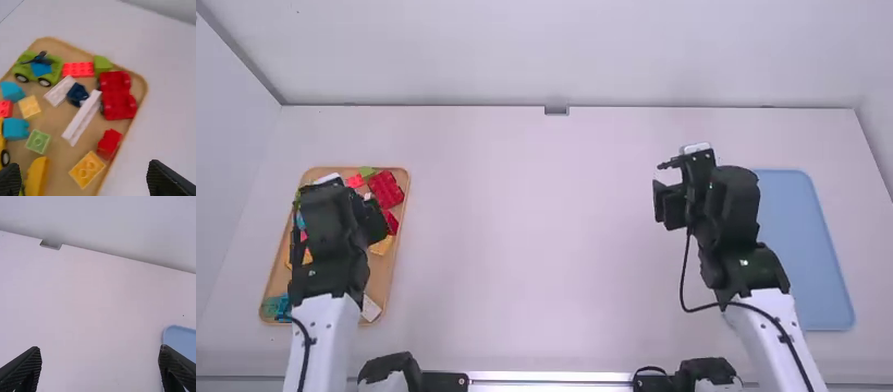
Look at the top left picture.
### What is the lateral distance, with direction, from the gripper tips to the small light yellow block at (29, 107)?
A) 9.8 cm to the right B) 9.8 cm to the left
B) 9.8 cm to the left

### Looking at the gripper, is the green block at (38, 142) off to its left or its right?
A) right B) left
B) left

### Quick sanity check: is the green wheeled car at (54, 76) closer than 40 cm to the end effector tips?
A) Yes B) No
A) Yes

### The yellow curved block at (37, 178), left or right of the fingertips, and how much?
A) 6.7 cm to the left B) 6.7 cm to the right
A) 6.7 cm to the left

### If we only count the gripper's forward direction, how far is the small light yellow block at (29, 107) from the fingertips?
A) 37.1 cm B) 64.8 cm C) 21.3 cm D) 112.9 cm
C) 21.3 cm

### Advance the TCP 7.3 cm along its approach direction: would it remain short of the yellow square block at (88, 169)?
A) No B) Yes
B) Yes

